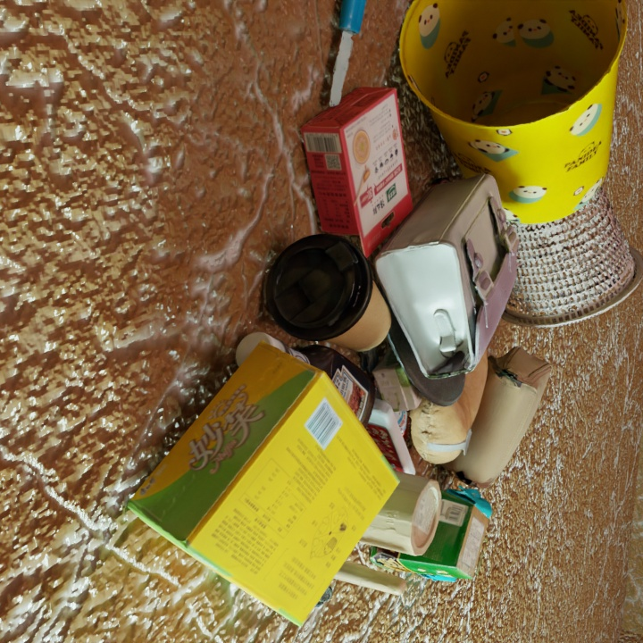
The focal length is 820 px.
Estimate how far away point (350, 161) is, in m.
0.749
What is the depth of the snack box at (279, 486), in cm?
66.5
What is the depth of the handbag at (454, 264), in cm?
84.8
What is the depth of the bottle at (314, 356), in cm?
74.2
